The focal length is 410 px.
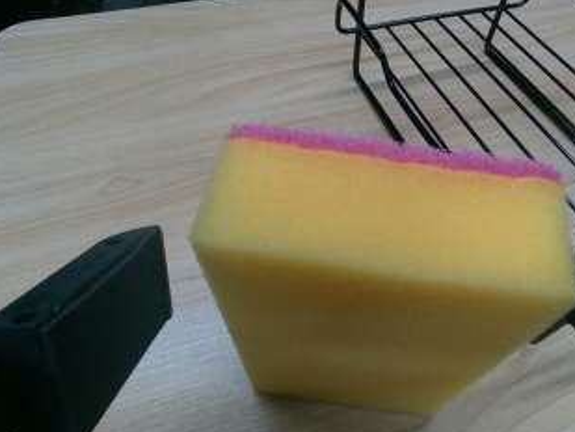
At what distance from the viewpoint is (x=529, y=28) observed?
27.7 cm

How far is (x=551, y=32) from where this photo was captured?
30.0cm

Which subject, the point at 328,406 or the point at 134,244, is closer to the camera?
the point at 134,244

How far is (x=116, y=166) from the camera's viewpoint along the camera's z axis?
0.752 ft

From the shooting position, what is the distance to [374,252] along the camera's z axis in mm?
70

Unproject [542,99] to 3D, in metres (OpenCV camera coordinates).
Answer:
(0.166, -0.076, 0.247)

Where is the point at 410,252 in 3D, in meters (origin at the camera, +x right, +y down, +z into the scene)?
(0.022, 0.006, 0.069)

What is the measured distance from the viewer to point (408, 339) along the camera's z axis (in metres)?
0.088

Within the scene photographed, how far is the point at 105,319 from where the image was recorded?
7.1 cm

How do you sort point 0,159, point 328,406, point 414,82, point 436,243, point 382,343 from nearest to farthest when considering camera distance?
point 436,243
point 382,343
point 328,406
point 0,159
point 414,82

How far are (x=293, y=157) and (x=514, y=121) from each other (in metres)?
0.220

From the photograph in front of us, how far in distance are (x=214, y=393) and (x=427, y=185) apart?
12.4cm

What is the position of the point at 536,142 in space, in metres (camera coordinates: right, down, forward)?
(0.151, -0.045, 0.231)

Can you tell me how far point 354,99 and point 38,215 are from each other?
188 millimetres

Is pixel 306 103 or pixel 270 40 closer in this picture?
pixel 306 103

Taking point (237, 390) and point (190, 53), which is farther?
point (190, 53)

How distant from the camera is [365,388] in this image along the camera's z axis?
5.05 inches

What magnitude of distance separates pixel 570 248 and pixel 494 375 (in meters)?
0.111

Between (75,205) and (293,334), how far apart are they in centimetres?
16.2

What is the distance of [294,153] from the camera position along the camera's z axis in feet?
0.268

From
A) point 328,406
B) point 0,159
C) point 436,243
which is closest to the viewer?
point 436,243

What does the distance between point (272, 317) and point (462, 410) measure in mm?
106

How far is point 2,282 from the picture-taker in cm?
19.1
